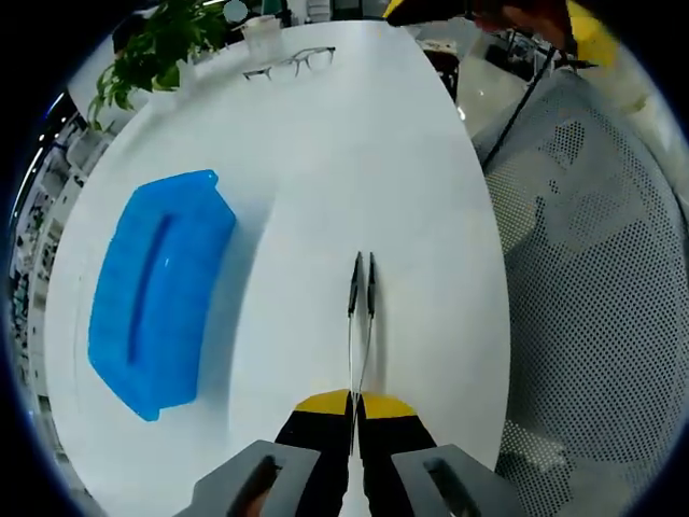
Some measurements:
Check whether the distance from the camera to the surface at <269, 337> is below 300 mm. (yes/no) yes
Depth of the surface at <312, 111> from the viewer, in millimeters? 212 mm
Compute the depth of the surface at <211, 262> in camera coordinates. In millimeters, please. 139 mm
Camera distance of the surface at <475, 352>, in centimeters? 13.1 cm
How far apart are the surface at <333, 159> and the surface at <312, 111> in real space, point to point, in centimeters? 10.3 cm
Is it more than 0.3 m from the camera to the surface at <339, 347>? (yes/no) no
